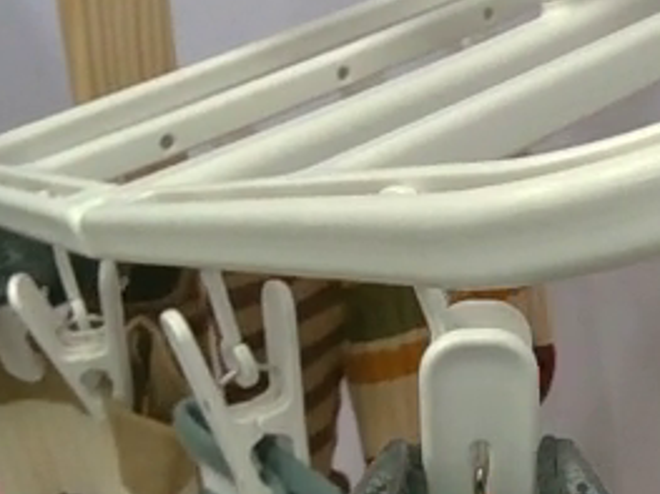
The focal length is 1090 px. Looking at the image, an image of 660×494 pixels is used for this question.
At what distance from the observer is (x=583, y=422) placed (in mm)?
706

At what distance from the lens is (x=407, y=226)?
0.150 meters

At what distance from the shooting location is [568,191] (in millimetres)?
134

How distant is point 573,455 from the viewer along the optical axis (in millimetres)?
131

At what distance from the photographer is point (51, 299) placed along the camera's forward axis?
1.117 ft

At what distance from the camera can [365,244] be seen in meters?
0.158
